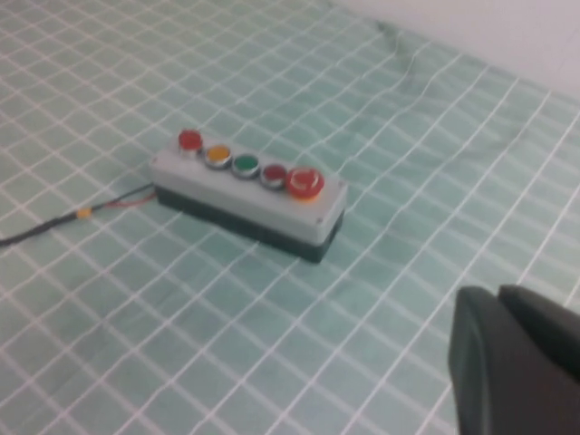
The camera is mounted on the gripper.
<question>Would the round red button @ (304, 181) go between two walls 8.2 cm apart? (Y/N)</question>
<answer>Y</answer>
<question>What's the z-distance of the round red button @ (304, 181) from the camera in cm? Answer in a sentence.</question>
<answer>The estimated depth of the round red button @ (304, 181) from the camera is 54.0 cm.</answer>
